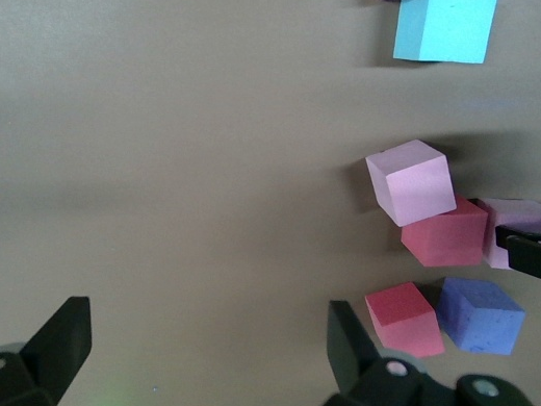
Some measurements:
From the camera's view, which way, right or left, would the gripper need to slide to meet the red block located at (447, 238)?
right
To keep the purple block located at (521, 214) in the shot while discarding one half, right or left, which half goes?
left
